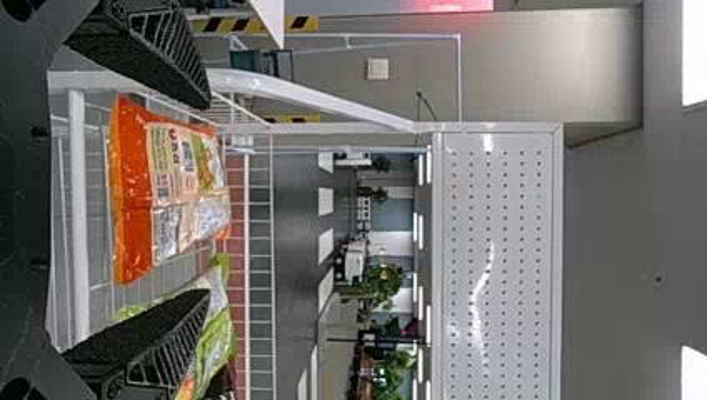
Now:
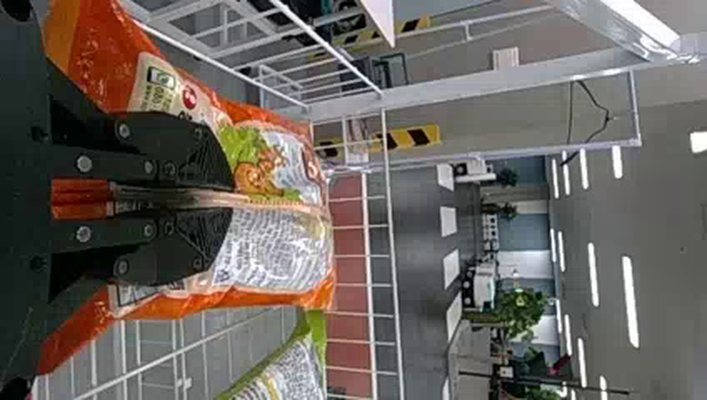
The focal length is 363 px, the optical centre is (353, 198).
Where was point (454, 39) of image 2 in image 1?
[336, 45]
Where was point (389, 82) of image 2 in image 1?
[276, 71]
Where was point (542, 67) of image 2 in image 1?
[355, 126]
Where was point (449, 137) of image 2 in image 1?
hidden
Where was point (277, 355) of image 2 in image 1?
[203, 274]
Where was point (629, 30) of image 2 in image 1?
[381, 125]
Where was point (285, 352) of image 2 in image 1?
[207, 273]
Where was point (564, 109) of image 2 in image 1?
[418, 117]
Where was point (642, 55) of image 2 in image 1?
[396, 130]
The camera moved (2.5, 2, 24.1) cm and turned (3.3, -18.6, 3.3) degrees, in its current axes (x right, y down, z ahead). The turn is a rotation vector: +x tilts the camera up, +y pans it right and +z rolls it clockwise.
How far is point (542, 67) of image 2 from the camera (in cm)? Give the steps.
In image 1: (355, 126)
Lens distortion: small
Corrected for the turn = (355, 126) rotated by (-3.3, 18.6, -3.3) degrees = (473, 141)
Shift in y = 141 - 67 = 74 px
Pixels from centre = 141 - 198 = -57 px
Depth = (focal length * move down - pixels from centre * move ahead) / shift = (363 * 2 - (-57) * 24.1) / 74 = (726 - (-1373.7)) / 74 = 2099.7 / 74 = 28.4 cm
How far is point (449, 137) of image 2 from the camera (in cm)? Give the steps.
In image 1: hidden, so can't triangulate
Depth by eye ~ 191.9 cm
